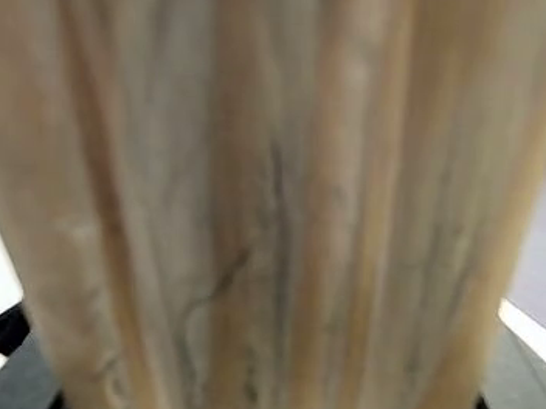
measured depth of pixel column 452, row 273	0.049 m.
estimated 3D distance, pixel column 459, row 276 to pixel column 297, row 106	0.025 m.
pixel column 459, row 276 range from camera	0.049 m.
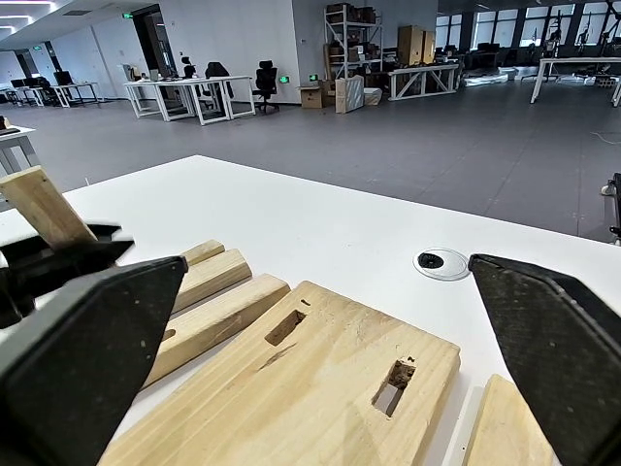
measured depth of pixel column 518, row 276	0.072 m.
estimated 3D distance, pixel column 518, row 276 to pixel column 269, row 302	0.208 m.
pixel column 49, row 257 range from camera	0.210 m.
